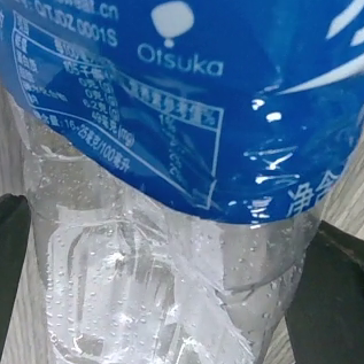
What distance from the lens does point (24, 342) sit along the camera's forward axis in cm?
24.6

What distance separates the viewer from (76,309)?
123 mm

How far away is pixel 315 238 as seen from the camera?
0.363 ft

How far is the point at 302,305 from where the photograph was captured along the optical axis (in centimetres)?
12.0

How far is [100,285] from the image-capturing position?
0.12 meters

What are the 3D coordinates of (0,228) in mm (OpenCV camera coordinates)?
(-49, 12, 120)

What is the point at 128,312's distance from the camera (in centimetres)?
11.8

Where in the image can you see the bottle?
(181, 44)

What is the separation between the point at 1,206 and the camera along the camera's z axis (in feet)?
0.42

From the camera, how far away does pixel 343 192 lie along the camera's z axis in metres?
0.15
